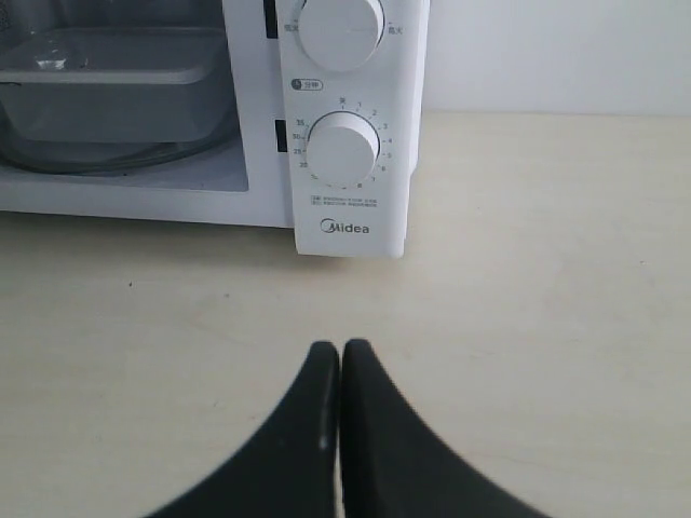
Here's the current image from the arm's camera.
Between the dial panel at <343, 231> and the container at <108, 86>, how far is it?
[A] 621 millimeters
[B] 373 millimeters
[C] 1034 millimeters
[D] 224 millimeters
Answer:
[D] 224 millimeters
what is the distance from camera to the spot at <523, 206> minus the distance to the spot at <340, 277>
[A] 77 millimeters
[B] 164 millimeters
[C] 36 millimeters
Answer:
[A] 77 millimeters
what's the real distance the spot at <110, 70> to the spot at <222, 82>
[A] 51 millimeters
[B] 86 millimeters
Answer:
[B] 86 millimeters
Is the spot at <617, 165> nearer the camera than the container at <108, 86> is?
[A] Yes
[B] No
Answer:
[B] No
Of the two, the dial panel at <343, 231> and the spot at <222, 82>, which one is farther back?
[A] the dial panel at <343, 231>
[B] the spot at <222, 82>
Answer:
[B] the spot at <222, 82>
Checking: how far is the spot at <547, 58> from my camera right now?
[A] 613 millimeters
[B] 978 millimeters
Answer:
[A] 613 millimeters
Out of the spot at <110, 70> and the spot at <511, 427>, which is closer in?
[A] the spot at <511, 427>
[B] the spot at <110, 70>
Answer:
[A] the spot at <511, 427>
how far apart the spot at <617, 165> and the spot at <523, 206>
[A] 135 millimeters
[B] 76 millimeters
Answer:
[A] 135 millimeters
